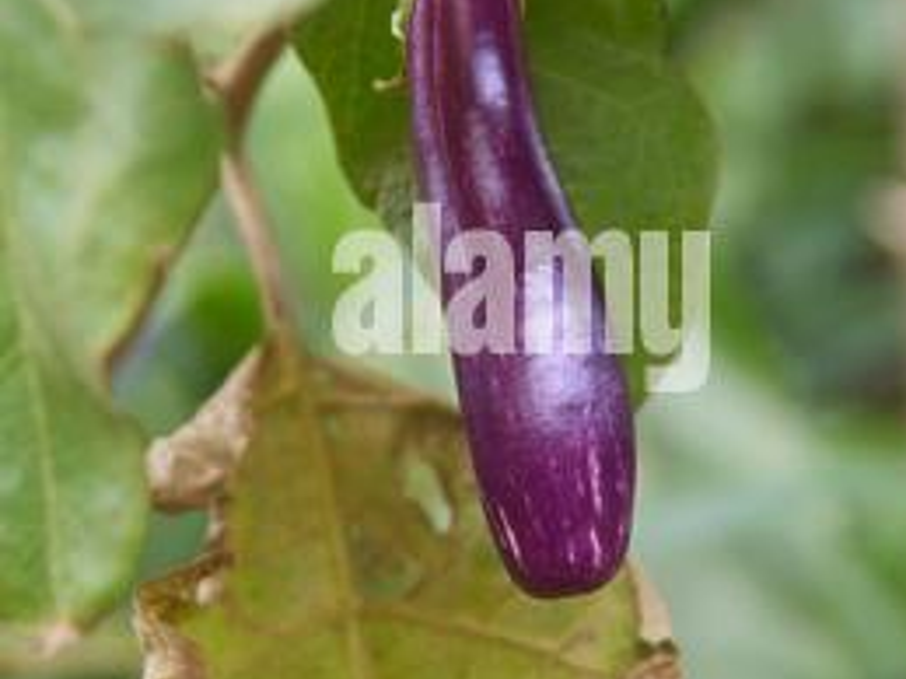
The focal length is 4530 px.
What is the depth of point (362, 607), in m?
0.959
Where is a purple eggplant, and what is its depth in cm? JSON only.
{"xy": [547, 299], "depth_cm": 79.7}
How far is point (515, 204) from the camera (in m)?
0.812
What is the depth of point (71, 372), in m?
0.792
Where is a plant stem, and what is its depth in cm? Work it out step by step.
Pixel: (239, 169)
Edge pixels: (246, 43), (274, 330)
Size in the image = √((274 - 246)² + (330 - 43)²) = 288 px
Actual size ≈ 6.0 cm
Distance = focal length × actual size / size in the image = 4530 × 6.0 / 288 = 94.4 cm
